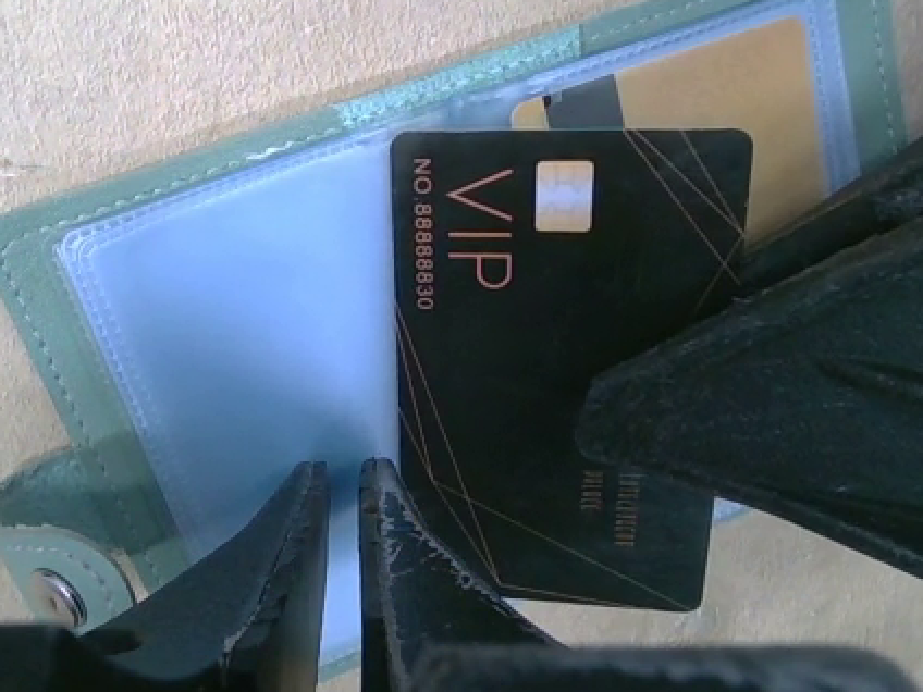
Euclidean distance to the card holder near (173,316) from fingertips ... 4.0 centimeters
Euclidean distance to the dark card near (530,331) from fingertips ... 4.1 centimeters
